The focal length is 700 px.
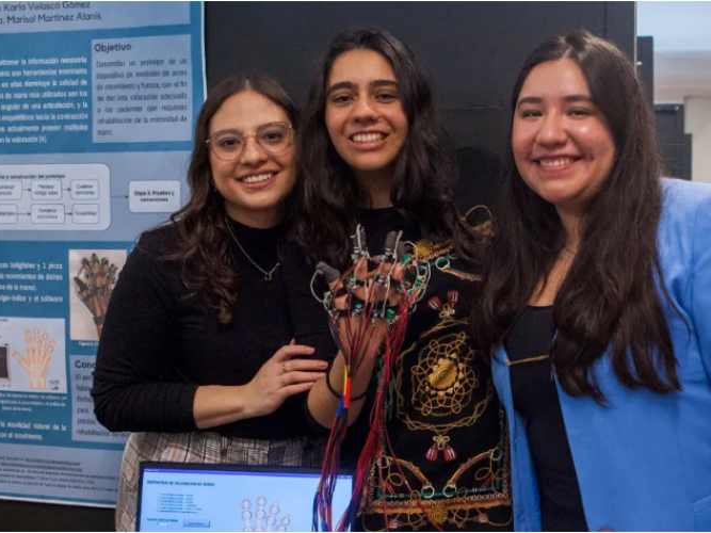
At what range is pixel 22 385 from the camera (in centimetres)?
207

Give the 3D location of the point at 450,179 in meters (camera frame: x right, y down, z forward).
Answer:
(0.21, -0.19, 1.56)

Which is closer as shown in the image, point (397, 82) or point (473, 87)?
point (397, 82)

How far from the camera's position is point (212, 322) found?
1.55 meters

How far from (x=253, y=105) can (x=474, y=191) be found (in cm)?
60

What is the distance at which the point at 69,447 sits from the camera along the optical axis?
6.71 feet

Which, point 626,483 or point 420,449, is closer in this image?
point 626,483

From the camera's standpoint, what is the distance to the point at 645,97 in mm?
1273

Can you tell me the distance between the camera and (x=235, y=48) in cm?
188

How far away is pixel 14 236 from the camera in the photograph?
6.73 ft

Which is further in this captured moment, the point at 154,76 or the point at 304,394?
the point at 154,76

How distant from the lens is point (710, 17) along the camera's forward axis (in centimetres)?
596

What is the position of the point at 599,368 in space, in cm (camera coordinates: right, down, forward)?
(43, 18, 122)

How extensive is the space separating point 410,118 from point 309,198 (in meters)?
0.28

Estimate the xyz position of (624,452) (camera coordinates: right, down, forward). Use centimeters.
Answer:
(46, 32, 121)

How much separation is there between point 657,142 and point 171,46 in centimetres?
127

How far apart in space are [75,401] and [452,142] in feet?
4.25

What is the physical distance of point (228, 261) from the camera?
1.58 metres

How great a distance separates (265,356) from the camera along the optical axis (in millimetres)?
1565

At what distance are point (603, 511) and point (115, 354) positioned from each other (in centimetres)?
104

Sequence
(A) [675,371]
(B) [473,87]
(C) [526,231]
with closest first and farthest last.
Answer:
(A) [675,371], (C) [526,231], (B) [473,87]

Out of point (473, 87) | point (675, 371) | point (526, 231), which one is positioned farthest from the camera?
point (473, 87)

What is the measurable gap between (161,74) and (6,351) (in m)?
0.94
